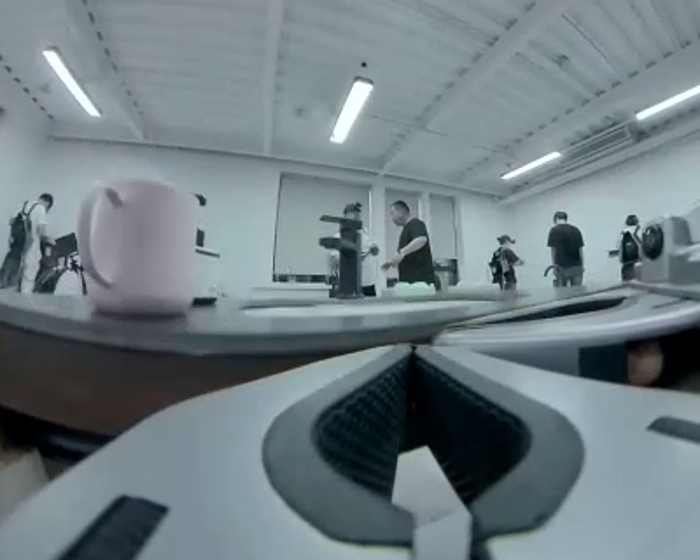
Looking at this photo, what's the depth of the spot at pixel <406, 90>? Approx. 248.0 centimetres.
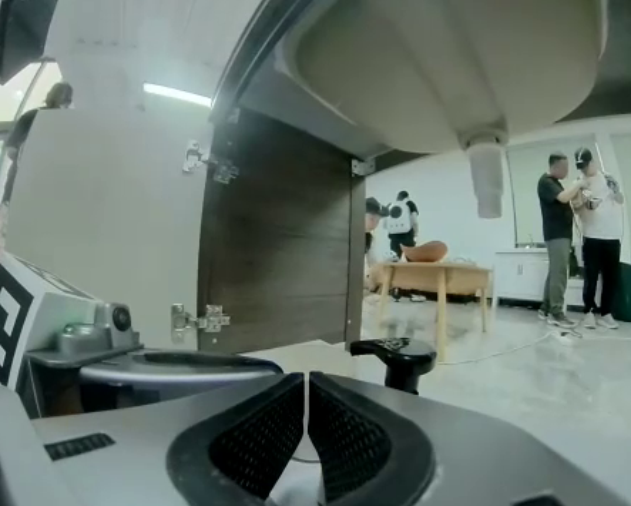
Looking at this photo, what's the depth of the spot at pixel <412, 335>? Approx. 132.3 centimetres.
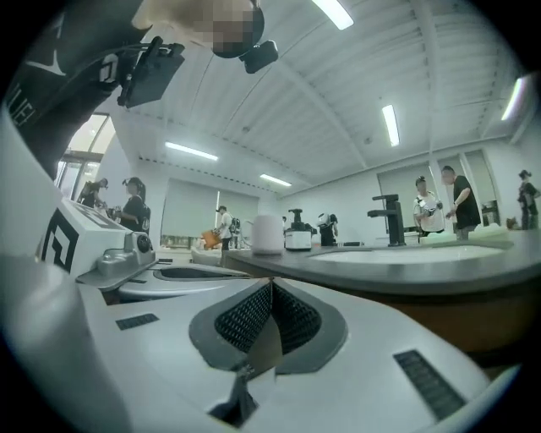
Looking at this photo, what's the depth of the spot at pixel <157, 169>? Approx. 293.9 centimetres.
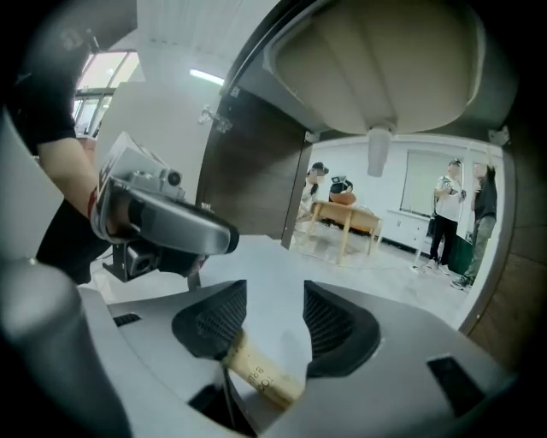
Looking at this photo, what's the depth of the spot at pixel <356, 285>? Approx. 66.1 centimetres.
